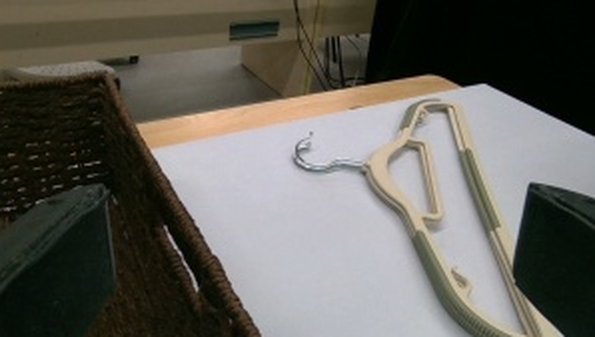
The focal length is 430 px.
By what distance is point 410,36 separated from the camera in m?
1.566

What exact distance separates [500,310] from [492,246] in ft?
0.248

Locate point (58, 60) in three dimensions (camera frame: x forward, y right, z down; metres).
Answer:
(1.333, -0.762, -0.344)

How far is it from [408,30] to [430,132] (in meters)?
1.072

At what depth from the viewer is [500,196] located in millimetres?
482

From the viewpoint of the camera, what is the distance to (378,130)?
57.3cm

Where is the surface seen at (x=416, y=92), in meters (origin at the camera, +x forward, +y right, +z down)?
(0.737, 0.196, -0.126)

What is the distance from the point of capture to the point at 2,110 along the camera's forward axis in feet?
1.018

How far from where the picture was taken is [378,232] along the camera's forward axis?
404mm

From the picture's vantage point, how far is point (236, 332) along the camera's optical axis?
0.163 meters

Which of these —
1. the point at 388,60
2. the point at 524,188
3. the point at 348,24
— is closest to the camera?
the point at 524,188

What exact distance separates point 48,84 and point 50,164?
0.070 m

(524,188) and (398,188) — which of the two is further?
(524,188)

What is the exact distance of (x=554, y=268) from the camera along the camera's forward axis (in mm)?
86

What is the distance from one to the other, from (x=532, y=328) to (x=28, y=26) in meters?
1.439

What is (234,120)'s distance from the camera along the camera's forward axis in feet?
1.941

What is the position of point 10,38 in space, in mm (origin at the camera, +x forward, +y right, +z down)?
(1228, -850, -385)

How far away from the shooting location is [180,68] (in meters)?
2.197

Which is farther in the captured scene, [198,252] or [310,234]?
[310,234]

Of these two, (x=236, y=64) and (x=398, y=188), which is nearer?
(x=398, y=188)

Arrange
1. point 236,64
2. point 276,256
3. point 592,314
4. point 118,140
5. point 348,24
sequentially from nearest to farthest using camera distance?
point 592,314, point 118,140, point 276,256, point 348,24, point 236,64

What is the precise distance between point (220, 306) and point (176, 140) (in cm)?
38.7

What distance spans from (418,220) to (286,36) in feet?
4.828
